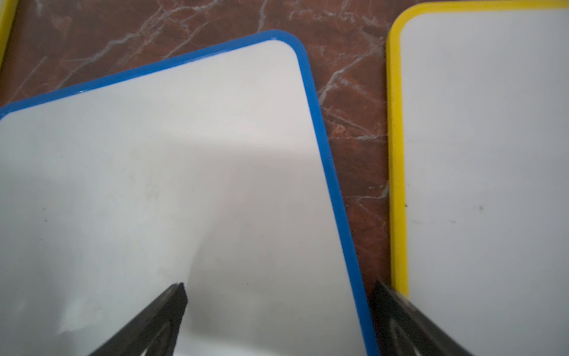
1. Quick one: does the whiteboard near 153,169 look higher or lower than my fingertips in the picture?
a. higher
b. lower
a
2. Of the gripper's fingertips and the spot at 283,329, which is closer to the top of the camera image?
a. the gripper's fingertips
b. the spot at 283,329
a
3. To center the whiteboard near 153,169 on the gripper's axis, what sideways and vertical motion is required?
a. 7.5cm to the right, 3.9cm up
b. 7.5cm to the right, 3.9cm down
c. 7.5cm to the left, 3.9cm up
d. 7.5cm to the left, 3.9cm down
c
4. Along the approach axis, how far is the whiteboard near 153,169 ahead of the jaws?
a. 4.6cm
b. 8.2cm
a
